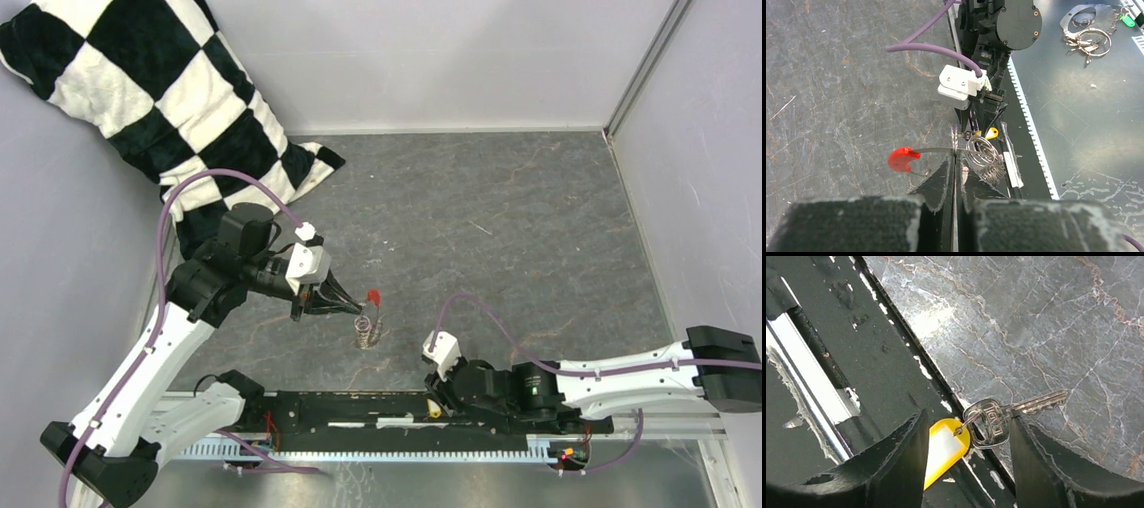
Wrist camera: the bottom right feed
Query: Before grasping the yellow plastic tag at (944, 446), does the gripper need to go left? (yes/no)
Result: Yes.
